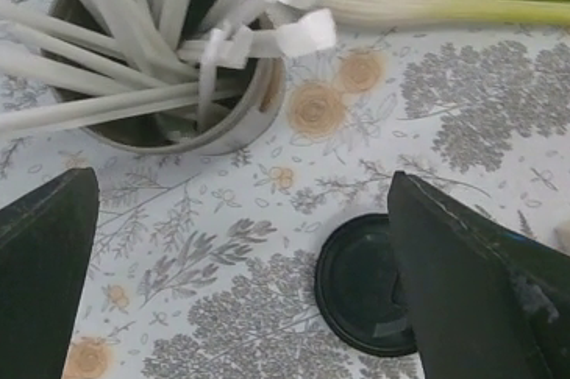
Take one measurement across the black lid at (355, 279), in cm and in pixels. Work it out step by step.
Physical size ≈ 8.6 cm
Edges: (344, 223), (372, 354)
Size in the image = sqrt((372 - 344)^2 + (354 - 223)^2) = 134 px
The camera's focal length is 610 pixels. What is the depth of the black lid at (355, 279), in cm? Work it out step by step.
Distance from the camera = focal length * physical size / size in the image = 610 * 8.6 / 134 = 39.1 cm
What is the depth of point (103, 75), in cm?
31.2
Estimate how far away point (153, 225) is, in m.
0.43
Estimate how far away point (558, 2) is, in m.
0.39
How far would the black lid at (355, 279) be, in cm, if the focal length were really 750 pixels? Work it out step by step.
Distance from the camera = focal length * physical size / size in the image = 750 * 8.6 / 134 = 48.1 cm
